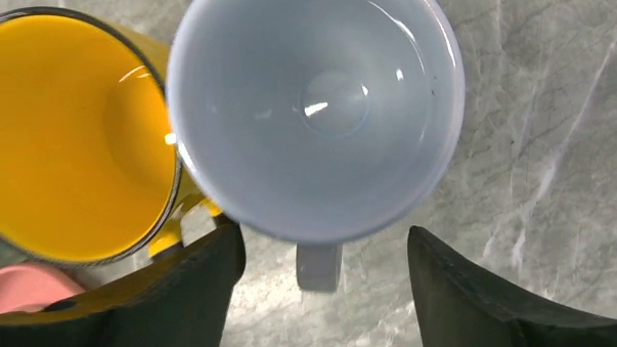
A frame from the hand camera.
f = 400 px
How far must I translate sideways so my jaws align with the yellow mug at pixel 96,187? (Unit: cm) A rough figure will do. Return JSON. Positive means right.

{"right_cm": -11}

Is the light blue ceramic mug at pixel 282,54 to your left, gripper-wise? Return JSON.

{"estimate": true}

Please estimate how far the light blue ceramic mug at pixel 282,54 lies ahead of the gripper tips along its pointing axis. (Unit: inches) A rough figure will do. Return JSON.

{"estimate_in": 2}

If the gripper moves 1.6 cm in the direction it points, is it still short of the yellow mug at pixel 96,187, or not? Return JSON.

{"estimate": true}

